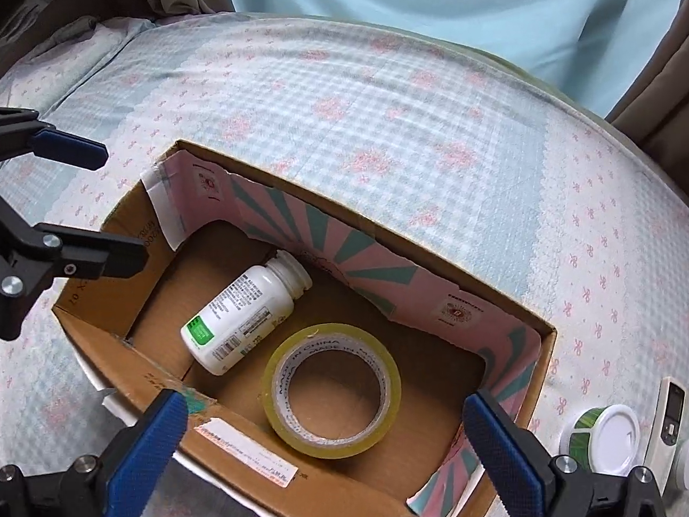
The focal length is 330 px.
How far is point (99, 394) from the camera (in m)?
0.257
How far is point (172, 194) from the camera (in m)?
0.249
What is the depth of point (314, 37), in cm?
42.9
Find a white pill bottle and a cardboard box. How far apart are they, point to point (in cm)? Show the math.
White pill bottle: pixel (242, 320), depth ~ 23.2 cm
Cardboard box: pixel (242, 442), depth ~ 19.2 cm
Offset across the image ~ 7.7 cm
Depth offset = 23.2 - 19.2 = 4.0 cm
Total distance = sqrt(offset across the image**2 + depth offset**2) = sqrt(7.7**2 + 4.0**2) = 8.7 cm
